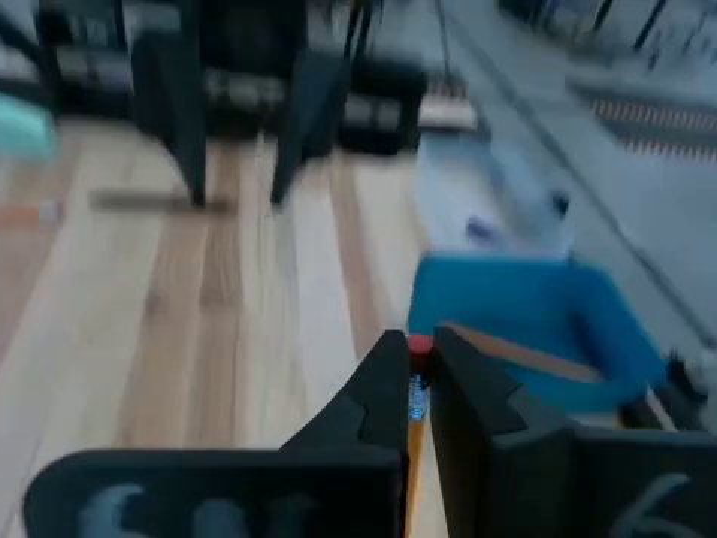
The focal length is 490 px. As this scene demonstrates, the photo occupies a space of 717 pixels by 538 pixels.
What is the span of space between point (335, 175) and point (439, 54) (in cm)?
322.5

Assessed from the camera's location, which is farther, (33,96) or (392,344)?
(33,96)

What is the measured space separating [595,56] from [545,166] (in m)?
2.302

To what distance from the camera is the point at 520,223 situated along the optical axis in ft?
1.886

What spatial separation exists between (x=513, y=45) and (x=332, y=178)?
13.429 feet

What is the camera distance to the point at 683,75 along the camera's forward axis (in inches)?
170.42

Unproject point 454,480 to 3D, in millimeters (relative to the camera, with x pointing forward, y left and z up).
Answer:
(81, -16, -35)

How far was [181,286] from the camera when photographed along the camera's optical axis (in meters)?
0.424

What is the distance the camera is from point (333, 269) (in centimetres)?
48.0

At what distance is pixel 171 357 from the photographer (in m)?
0.372

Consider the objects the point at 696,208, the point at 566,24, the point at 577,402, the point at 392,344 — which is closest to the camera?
the point at 392,344

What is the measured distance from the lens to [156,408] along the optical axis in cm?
34.0

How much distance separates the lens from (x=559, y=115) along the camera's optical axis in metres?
3.179

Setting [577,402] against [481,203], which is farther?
[481,203]

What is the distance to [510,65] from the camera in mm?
3670

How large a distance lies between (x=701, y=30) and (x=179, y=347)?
237.76 inches

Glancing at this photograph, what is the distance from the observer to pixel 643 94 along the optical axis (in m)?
3.739

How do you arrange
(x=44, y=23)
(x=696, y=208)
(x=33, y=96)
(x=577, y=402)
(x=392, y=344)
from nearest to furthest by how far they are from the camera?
(x=392, y=344)
(x=44, y=23)
(x=577, y=402)
(x=33, y=96)
(x=696, y=208)

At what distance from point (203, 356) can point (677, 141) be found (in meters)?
3.729

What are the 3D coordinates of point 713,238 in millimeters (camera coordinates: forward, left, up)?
(2421, -1780, 154)

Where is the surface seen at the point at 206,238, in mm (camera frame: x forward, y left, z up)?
(474, 149, 30)

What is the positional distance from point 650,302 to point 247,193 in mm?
1944

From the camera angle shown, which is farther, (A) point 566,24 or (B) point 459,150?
(A) point 566,24
